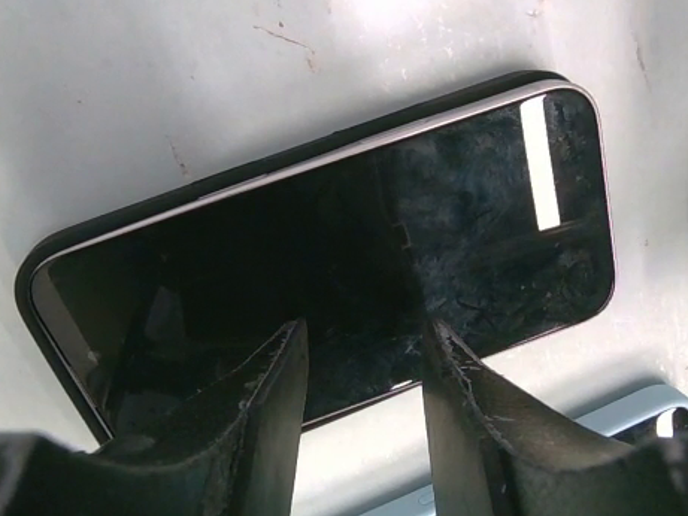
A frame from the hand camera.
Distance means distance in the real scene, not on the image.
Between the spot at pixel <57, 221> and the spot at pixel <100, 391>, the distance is 4 cm.
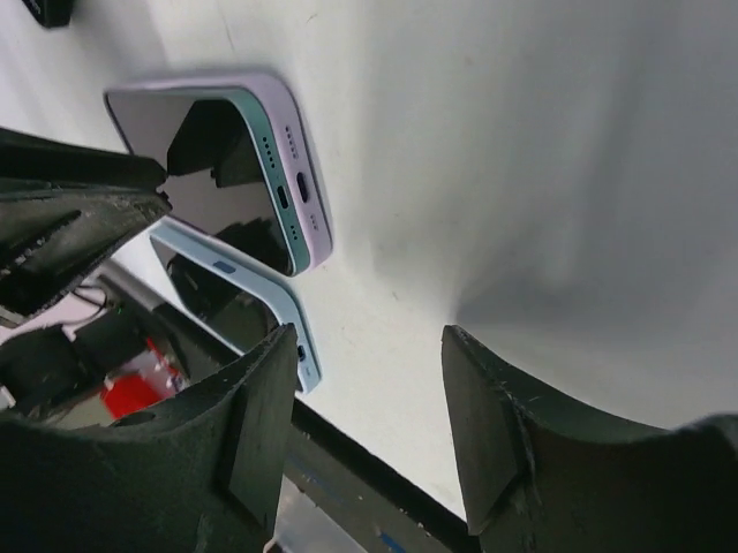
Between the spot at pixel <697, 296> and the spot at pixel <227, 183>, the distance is 16 cm.
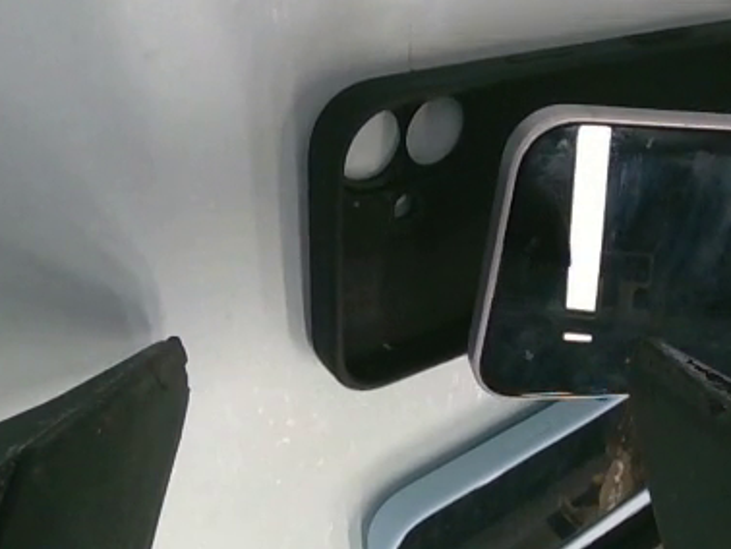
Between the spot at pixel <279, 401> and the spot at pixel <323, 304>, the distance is 3 cm.
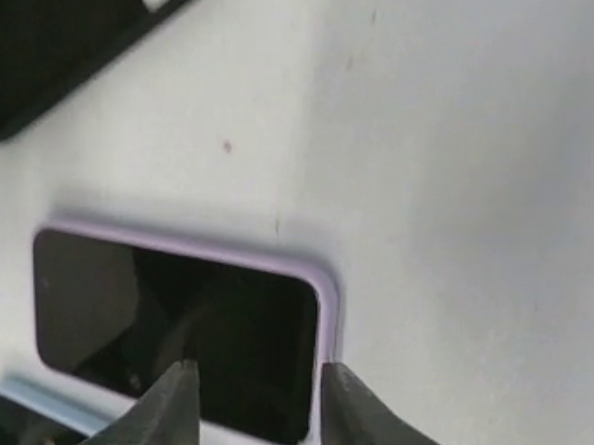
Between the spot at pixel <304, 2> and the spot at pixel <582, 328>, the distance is 14 cm.
